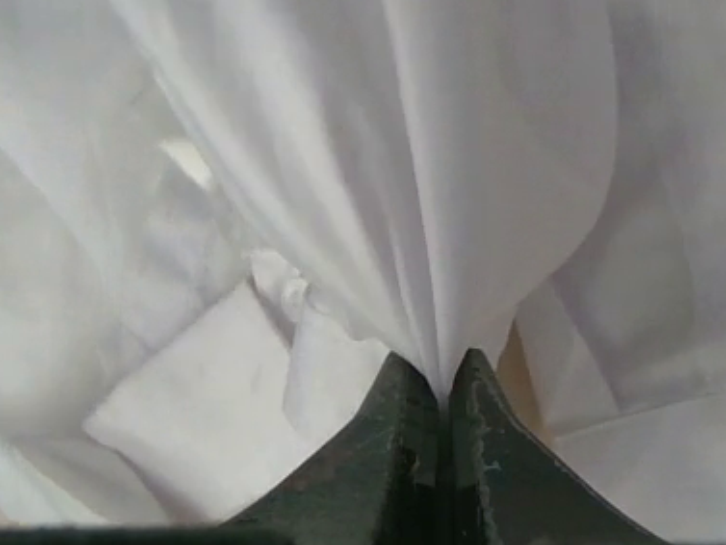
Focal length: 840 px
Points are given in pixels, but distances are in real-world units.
The spot at pixel (655, 407) lies at a distance from the spot at pixel (218, 70) of about 5.0 inches.
The spot at pixel (29, 478) lies at a distance from the spot at pixel (490, 233) of about 8.6 inches.
The spot at pixel (62, 56) lies at a distance from the spot at pixel (395, 334) of about 8.0 inches.
Relative to the camera, the spot at pixel (490, 233) sits at a depth of 6.3 inches.
Of the spot at pixel (29, 478) and the spot at pixel (218, 70), nearest the camera position is the spot at pixel (218, 70).
